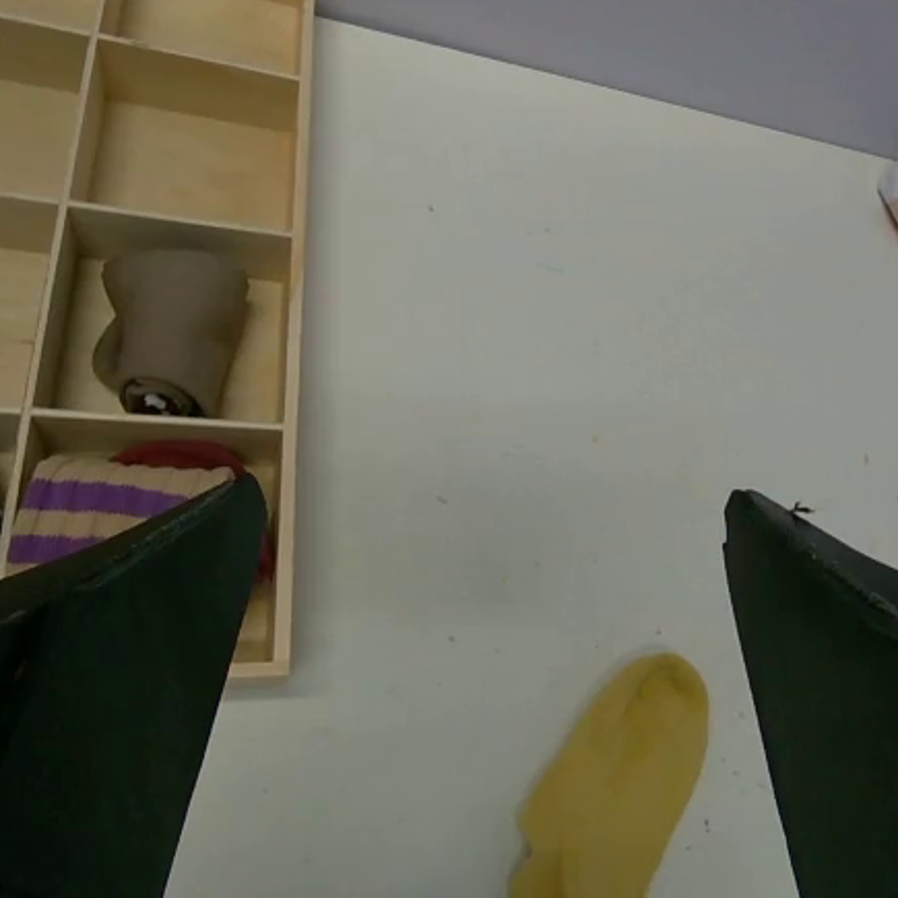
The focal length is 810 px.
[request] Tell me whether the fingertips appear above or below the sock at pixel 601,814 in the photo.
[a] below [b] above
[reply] b
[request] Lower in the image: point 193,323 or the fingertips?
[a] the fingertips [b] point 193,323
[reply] a
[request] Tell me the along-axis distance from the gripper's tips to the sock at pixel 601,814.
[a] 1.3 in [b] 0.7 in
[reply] b
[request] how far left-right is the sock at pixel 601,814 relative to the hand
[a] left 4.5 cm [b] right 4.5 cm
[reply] b
